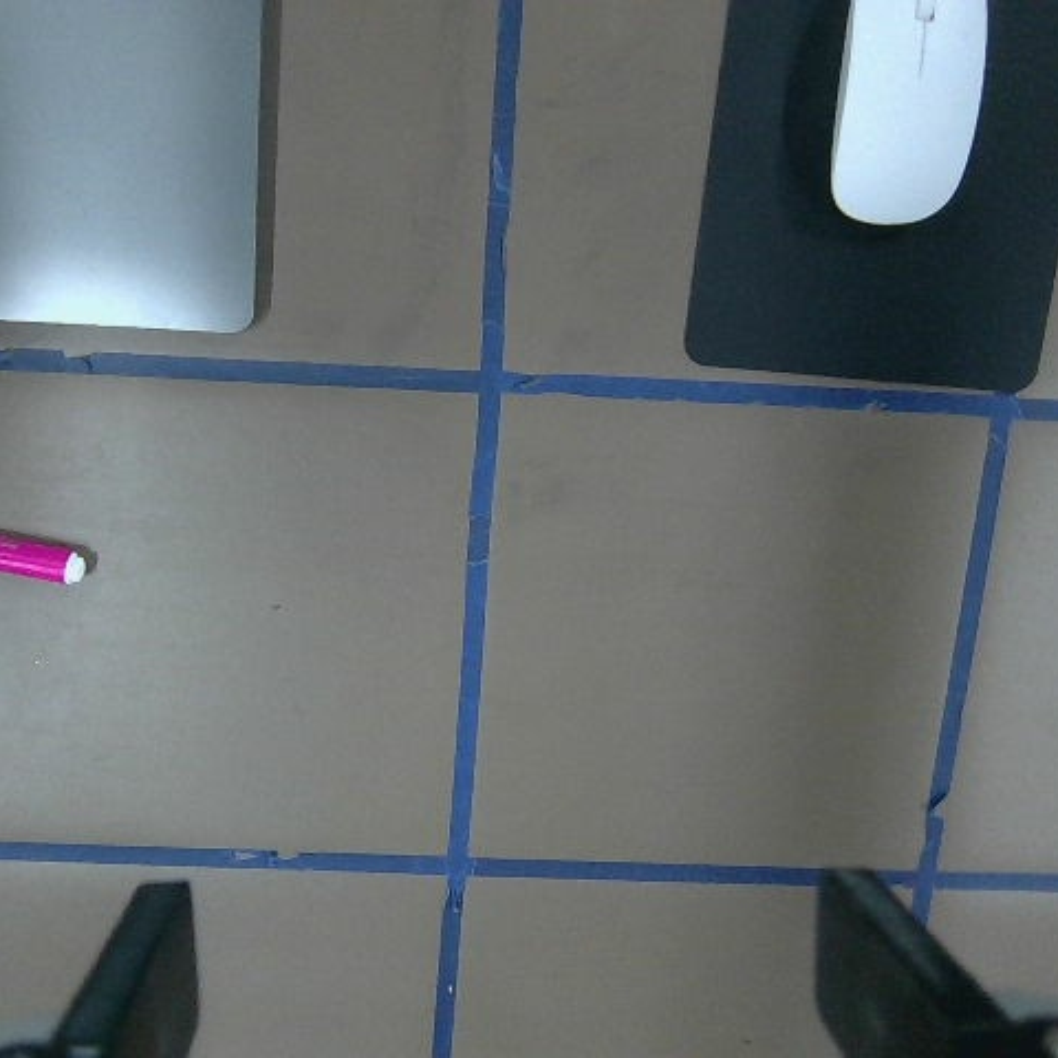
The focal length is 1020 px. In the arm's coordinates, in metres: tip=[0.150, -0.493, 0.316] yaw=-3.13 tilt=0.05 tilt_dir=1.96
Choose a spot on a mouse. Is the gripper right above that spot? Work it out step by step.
Mouse: at (909, 111)
Where the gripper would land: (439, 560)
Error right in the image ≈ 0.195 m
Error up in the image ≈ 0.192 m
Image right, in the arm's axes = (cos(yaw), sin(yaw)) = (cos(-3.13), sin(-3.13)) = (-1.000, -0.012)
Image up, in the arm's axes = (-sin(yaw), cos(yaw)) = (0.012, -1.000)
Move = error right × image right + error up × image up = 0.195 × (-1.000, -0.012) + 0.192 × (0.012, -1.000) = (-0.193, -0.194) m
Target = tip + move = (0.150, -0.493) + (-0.193, -0.194) = (-0.043, -0.687) m
Distance to move = √((-0.193)² + (-0.194)²) = 0.274 m
Lined up (within 0.02 m)? 0.274 ≥ 0.02, so no
